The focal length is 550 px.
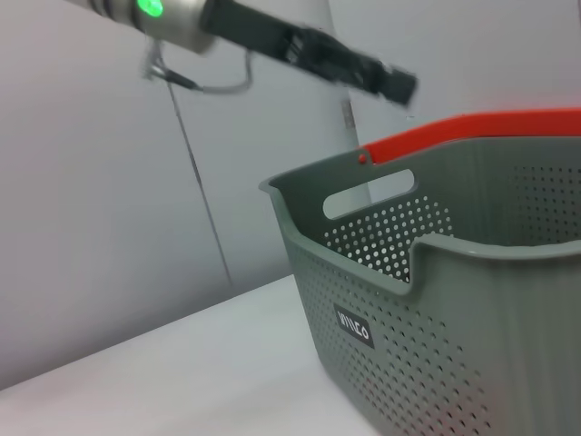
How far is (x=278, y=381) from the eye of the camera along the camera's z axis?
55.0 centimetres

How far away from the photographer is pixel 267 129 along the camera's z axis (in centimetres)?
79.9

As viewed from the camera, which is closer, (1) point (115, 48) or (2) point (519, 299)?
(2) point (519, 299)

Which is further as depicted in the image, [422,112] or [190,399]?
[422,112]

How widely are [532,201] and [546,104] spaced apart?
91mm

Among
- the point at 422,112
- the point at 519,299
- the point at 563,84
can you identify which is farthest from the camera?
the point at 422,112

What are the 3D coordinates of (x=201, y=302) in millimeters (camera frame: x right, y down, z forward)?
(-141, 122, 822)

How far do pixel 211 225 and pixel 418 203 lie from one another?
12.94 inches

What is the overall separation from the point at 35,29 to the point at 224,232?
13.93 inches

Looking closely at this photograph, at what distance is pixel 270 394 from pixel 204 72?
1.451 feet

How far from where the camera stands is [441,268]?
260mm

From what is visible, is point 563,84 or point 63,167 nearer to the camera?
point 563,84

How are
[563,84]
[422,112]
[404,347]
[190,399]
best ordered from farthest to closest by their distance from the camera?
1. [422,112]
2. [190,399]
3. [563,84]
4. [404,347]

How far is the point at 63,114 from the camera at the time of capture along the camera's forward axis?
70.5 cm

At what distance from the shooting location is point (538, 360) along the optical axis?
239mm

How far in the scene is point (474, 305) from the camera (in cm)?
25.3

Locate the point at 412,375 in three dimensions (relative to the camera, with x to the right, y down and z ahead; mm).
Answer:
(71, 94, 336)

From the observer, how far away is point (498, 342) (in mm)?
250

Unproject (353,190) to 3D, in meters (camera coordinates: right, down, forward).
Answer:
(0.091, -0.049, 0.861)

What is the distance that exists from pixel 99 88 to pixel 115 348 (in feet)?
1.112

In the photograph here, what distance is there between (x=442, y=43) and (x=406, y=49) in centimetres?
6.5

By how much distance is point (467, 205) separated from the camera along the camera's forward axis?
59.7cm

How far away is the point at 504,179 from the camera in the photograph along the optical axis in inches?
21.89
